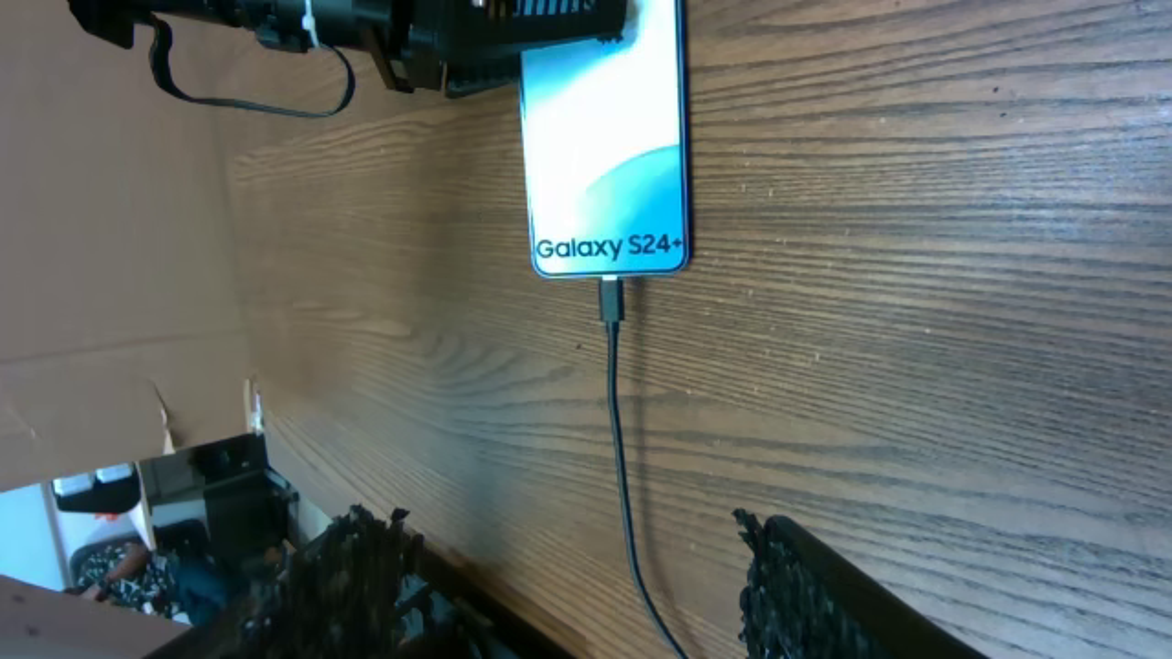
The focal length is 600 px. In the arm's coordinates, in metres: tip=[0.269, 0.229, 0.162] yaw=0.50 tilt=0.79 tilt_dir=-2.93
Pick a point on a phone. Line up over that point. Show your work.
Phone: at (605, 90)
Spot straight below the gripper: (910, 348)
Gap right in the image: about -0.137 m
Gap up in the image: about 0.101 m
Image right, in the arm's axes = (cos(yaw), sin(yaw)) = (cos(0.50), sin(0.50)) = (0.878, 0.479)
Image up, in the arm's axes = (-sin(yaw), cos(yaw)) = (-0.479, 0.878)
Move = gap right * image right + gap up * image up = -0.137 * (0.878, 0.479) + 0.101 * (-0.479, 0.878) = (-0.169, 0.023) m
Goal = tip + move = (0.269, 0.229) + (-0.169, 0.023) = (0.100, 0.252) m
Length of the move = sqrt((-0.169)^2 + 0.023^2) = 0.171 m
Already lined up (within 0.02 m)? 0.171 >= 0.02, so no
